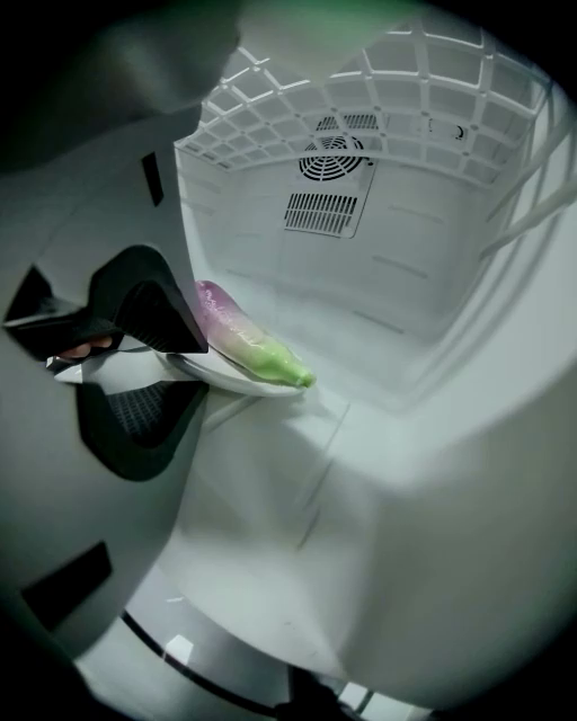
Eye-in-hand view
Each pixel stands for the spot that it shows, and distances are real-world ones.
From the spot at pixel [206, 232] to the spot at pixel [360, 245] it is 0.24m.
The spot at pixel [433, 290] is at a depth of 0.12m.
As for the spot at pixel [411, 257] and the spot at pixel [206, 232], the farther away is the spot at pixel [206, 232].
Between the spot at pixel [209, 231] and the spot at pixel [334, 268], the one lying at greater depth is the spot at pixel [209, 231].
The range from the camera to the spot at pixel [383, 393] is 0.15m.
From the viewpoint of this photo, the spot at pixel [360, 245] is 0.15m away.
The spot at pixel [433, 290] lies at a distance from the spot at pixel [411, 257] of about 0.04m.
